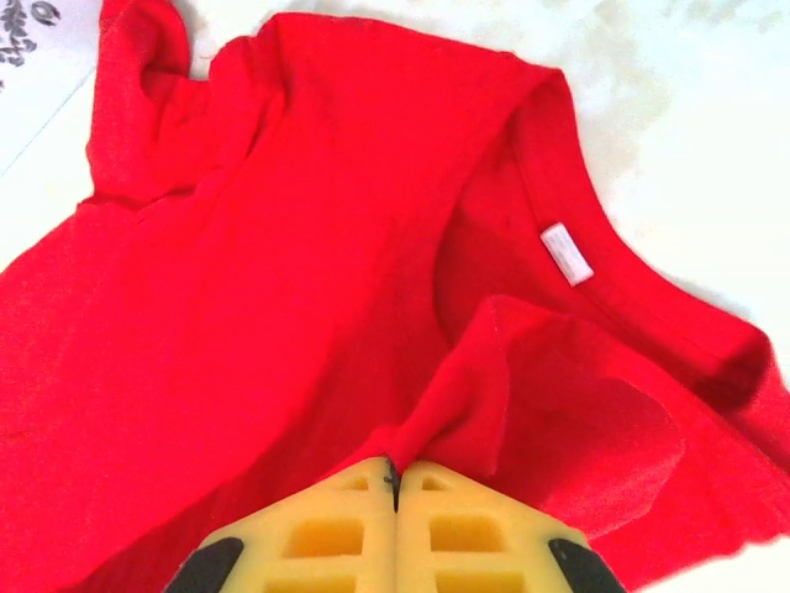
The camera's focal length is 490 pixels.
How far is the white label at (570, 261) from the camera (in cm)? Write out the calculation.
Real span ≈ 2.7 cm
Endpoints: (549, 227), (582, 281)
Apparent span = √((582 − 549)² + (281 − 227)²) = 63 px
Distance = focal length × real span ÷ apparent span = 490 × 2.7 ÷ 63 = 21.0 cm
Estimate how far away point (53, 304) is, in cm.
31.2
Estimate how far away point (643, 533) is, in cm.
18.3
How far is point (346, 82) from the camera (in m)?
0.251
